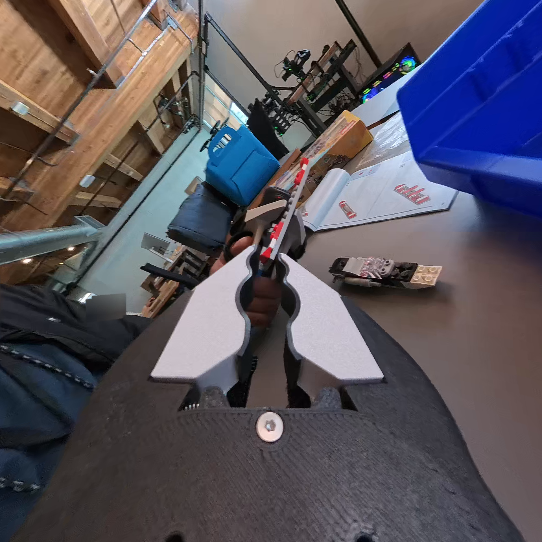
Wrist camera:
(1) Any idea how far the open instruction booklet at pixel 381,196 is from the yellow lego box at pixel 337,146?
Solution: 21.2 cm.
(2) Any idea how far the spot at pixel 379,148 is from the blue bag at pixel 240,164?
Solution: 88.3 cm.
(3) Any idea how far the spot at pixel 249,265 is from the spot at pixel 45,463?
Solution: 27.9 cm.
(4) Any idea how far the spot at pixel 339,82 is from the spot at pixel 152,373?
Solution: 338.9 cm.
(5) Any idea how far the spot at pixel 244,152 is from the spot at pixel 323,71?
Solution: 205.3 cm.
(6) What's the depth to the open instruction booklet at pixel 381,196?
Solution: 29.0 cm.
